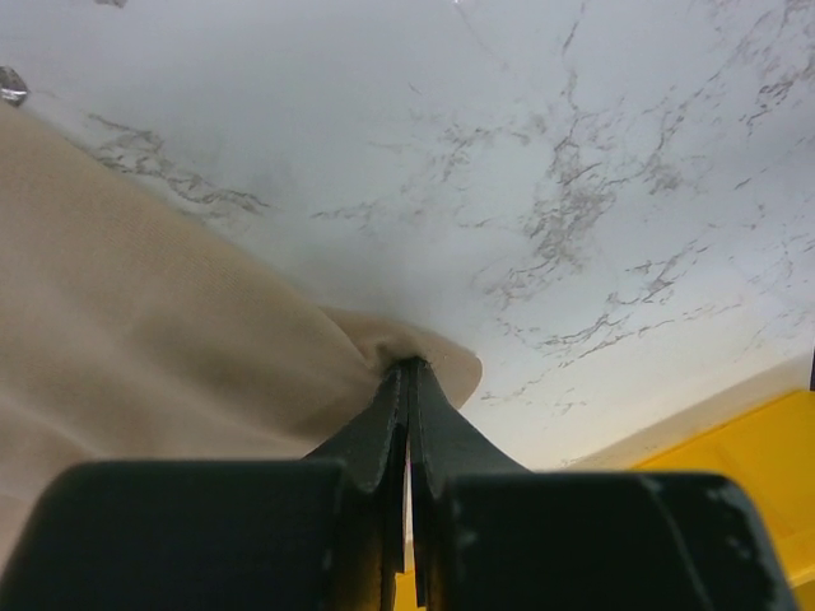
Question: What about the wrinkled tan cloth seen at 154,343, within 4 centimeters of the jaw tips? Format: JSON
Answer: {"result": false}

